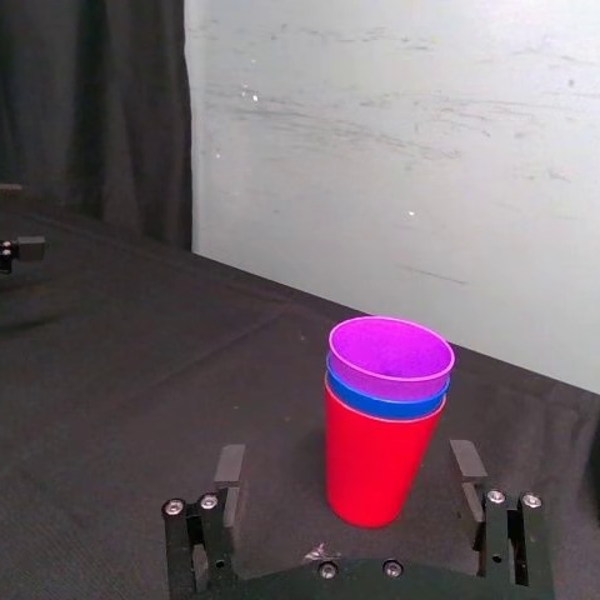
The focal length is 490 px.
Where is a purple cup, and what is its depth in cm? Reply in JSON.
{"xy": [393, 359], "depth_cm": 28.2}
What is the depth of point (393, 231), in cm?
79.4
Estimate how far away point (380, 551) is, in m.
0.260
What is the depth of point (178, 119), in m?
0.895
